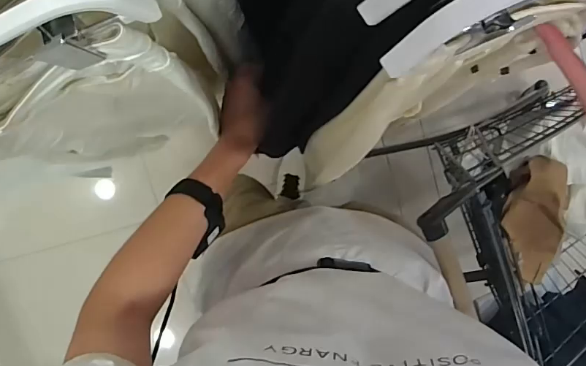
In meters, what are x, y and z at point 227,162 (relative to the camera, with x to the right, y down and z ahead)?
(-0.080, -0.025, 0.544)

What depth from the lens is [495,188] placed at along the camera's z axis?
3.087ft

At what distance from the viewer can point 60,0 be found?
0.512ft

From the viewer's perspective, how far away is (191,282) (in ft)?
1.90

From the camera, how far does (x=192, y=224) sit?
0.50 meters

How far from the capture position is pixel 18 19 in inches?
5.98

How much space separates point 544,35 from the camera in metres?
0.27

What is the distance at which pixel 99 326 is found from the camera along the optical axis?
1.226 feet

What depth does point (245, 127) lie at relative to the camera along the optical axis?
58.1 cm

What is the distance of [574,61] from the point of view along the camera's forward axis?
265mm
